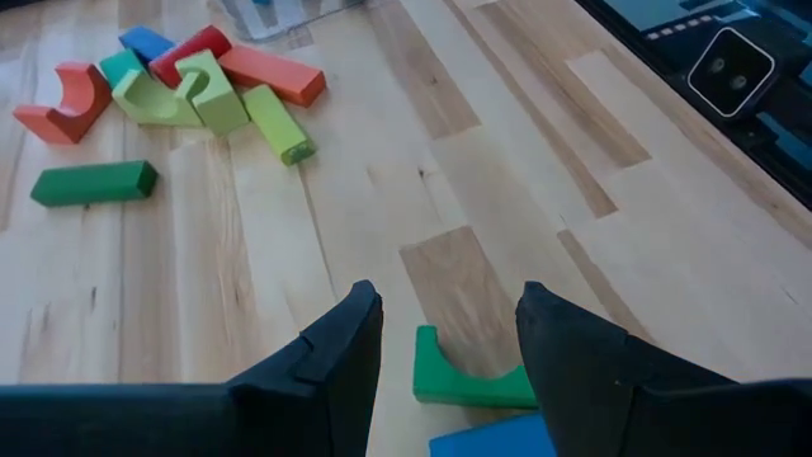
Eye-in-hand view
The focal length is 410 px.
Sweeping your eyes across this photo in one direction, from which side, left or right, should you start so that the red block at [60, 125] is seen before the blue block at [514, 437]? left
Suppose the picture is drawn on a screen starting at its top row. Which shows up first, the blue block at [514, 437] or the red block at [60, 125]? the red block
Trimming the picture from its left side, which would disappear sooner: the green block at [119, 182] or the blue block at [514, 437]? the green block
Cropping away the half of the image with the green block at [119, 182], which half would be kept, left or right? right
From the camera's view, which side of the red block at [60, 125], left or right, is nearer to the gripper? right
